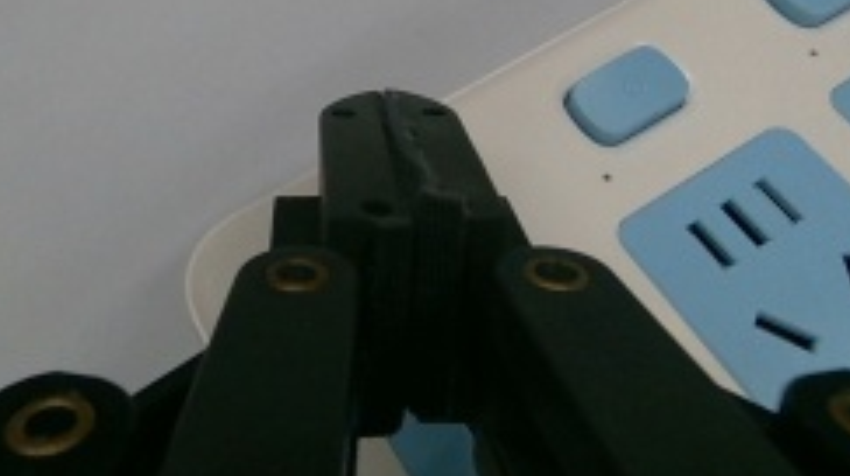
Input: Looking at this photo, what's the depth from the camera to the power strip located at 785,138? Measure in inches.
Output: 4.5 inches
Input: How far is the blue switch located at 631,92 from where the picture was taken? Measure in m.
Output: 0.117 metres
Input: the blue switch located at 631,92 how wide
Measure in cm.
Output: 1.2 centimetres
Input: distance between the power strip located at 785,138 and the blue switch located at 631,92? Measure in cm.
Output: 2.3 centimetres
